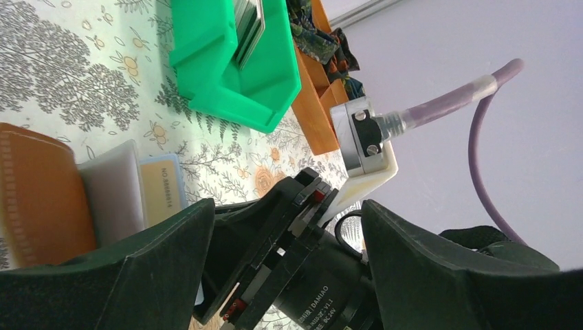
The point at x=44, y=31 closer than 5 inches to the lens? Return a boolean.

False

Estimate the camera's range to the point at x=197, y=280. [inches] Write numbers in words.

Five inches

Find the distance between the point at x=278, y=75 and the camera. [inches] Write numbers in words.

Fourteen inches

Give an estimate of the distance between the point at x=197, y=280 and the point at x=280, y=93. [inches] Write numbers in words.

Ten inches

